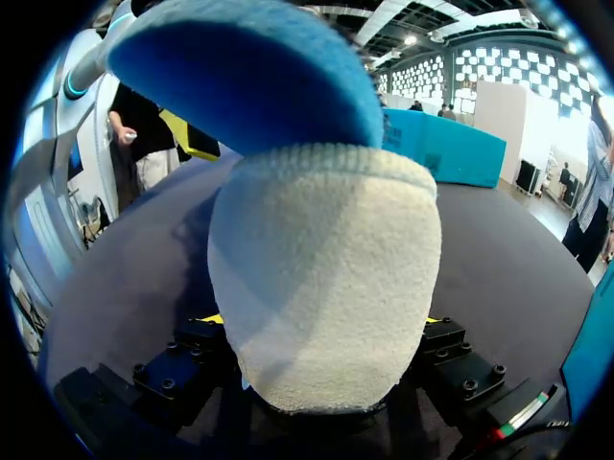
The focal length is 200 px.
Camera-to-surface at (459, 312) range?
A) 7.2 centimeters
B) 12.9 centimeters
B)
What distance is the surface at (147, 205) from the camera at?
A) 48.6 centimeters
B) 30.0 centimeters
B)
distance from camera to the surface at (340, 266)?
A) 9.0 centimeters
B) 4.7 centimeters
B)
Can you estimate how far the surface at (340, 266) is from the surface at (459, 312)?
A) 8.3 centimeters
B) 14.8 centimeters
B)
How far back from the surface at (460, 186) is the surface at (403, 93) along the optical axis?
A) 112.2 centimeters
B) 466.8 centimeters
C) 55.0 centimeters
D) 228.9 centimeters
B)
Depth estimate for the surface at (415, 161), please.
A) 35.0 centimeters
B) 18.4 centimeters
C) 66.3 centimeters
A)
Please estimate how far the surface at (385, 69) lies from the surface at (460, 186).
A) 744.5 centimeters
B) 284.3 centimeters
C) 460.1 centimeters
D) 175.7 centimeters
A)
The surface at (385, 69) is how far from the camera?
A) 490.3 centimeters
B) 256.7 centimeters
A)
